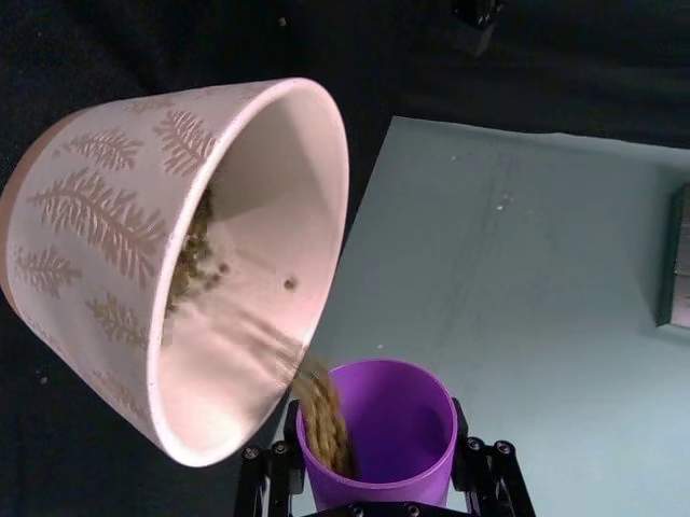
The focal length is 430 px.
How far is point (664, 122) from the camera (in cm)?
69.0
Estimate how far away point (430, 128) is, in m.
0.842
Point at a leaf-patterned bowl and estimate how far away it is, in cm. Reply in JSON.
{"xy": [248, 270], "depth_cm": 20.3}
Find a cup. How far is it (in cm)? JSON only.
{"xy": [377, 430], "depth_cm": 16.0}
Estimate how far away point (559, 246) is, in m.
0.736
